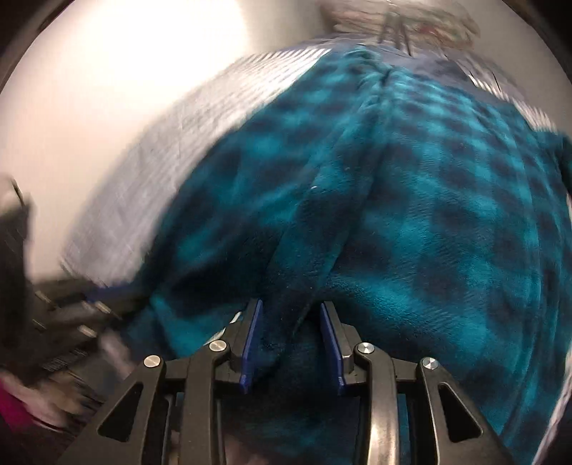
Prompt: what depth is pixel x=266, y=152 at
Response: The depth is 18.2 cm.

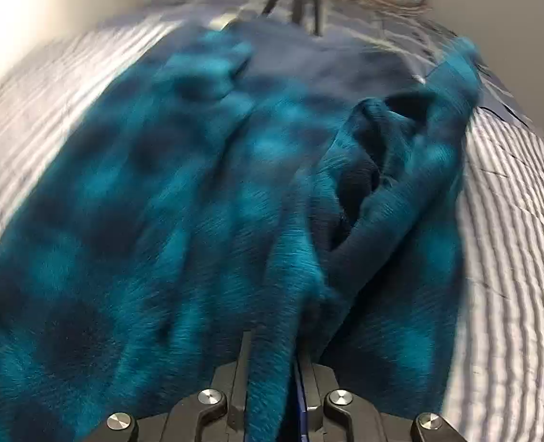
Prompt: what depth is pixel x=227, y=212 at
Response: The depth is 17.0 cm.

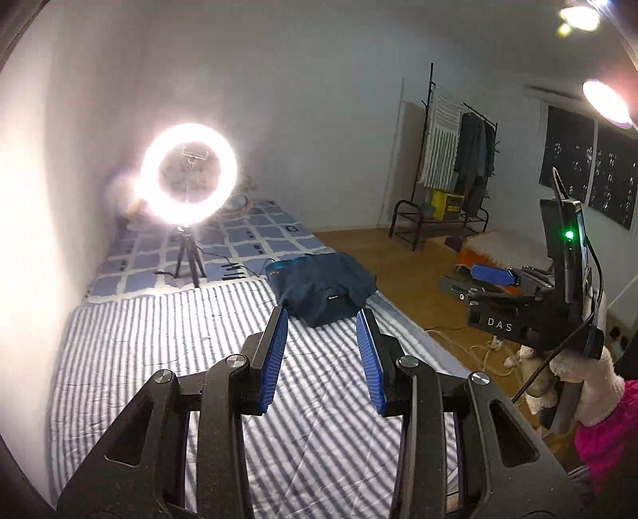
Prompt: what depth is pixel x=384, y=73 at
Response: The depth is 194.5 cm.

